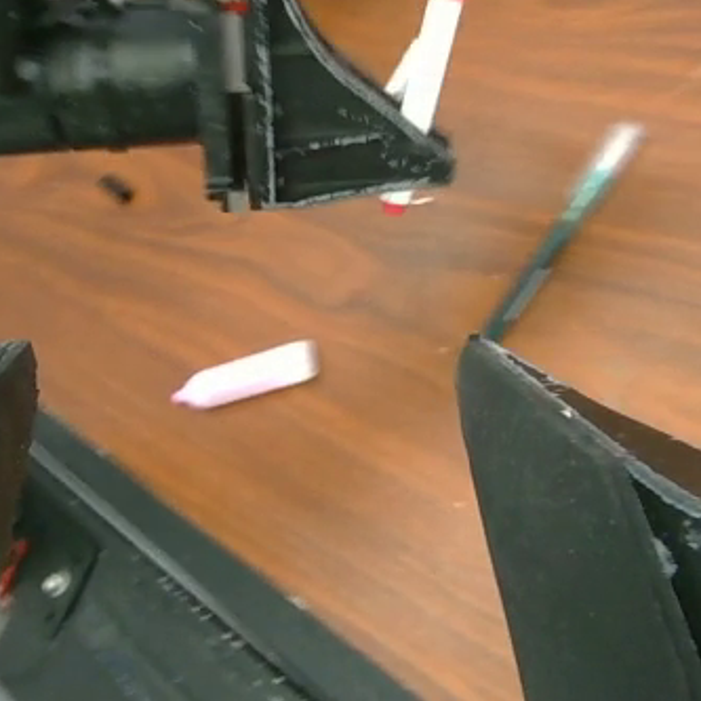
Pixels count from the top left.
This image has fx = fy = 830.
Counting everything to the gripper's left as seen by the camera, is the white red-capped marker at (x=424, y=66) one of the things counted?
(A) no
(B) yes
A
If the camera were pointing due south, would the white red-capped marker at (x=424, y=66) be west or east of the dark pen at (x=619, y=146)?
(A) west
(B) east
B
